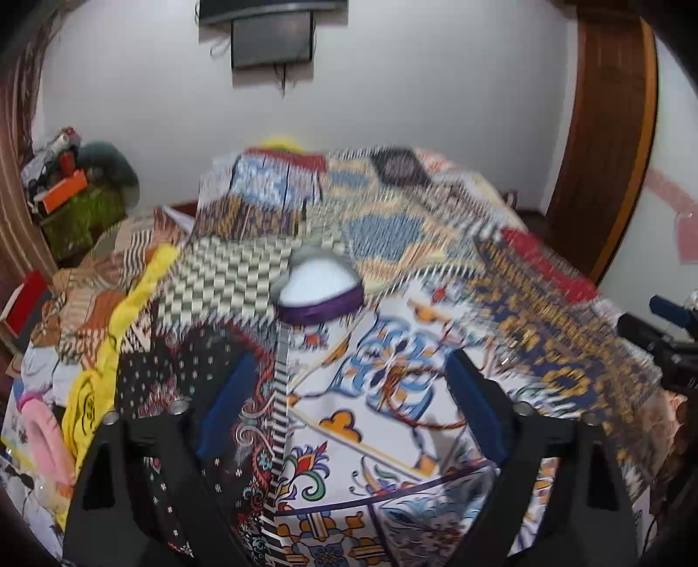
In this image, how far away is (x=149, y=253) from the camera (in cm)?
69.2

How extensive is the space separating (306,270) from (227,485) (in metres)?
0.240

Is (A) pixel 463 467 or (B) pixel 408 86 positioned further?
(B) pixel 408 86

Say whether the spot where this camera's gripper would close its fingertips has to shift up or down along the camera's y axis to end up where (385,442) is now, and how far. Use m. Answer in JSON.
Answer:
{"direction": "down", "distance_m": 0.061}

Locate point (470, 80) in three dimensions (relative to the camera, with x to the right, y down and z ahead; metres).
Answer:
(0.711, -1.185, 1.125)

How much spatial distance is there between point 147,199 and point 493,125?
2.225m

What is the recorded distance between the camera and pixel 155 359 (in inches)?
9.82

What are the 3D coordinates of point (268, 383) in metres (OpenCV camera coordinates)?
(-0.071, 0.089, 0.214)

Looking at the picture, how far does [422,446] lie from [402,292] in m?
0.162

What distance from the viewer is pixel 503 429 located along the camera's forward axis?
6.0 cm

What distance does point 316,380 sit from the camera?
21.8 cm

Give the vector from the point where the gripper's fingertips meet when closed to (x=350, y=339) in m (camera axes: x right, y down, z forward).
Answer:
(0.001, 0.020, 0.116)

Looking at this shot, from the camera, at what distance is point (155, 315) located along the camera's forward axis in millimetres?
282

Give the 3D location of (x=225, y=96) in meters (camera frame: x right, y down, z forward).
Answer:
(-0.635, -0.943, 1.019)

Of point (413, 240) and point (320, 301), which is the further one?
point (413, 240)

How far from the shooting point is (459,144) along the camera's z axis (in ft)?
4.641

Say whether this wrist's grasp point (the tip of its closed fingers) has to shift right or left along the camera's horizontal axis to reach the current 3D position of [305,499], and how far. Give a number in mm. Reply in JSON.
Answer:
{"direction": "left", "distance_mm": 26}

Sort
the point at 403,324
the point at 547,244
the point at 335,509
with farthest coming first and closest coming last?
the point at 547,244
the point at 403,324
the point at 335,509

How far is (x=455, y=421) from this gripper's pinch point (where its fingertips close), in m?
0.087

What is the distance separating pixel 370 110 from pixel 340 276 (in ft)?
4.271

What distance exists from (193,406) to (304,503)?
0.342 ft

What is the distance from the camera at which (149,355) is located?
0.832 feet

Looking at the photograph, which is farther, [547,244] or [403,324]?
[547,244]

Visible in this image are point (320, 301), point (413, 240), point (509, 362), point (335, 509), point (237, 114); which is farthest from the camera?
point (237, 114)

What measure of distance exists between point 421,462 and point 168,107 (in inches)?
65.21

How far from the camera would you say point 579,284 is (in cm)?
28.8

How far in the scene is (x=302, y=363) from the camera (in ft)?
0.769
